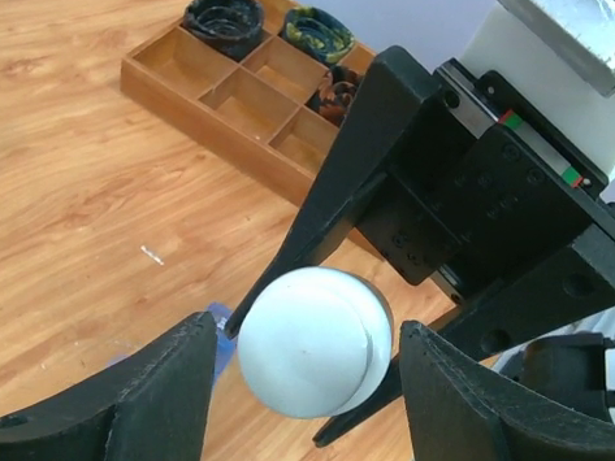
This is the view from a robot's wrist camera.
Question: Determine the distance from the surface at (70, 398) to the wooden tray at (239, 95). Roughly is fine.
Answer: 551 mm.

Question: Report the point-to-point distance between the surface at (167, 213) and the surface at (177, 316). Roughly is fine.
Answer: 110 mm.

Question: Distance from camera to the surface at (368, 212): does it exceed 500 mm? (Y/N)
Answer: N.

